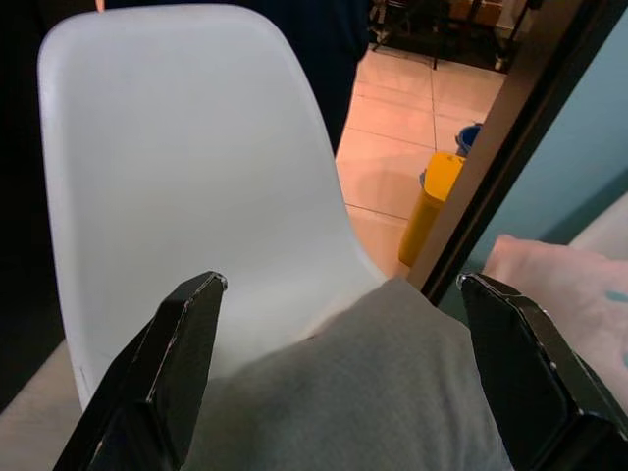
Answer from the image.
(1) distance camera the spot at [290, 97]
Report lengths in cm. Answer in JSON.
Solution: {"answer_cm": 48.3}
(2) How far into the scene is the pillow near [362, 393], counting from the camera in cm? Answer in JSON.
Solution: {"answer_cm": 36.2}
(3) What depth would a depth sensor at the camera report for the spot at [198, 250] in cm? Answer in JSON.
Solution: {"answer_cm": 46.3}
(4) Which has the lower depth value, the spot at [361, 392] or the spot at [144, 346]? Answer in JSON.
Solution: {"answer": "spot at [144, 346]"}
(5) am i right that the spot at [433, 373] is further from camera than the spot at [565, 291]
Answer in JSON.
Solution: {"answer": false}
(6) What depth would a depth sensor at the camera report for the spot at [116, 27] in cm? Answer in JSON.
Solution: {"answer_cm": 36.5}
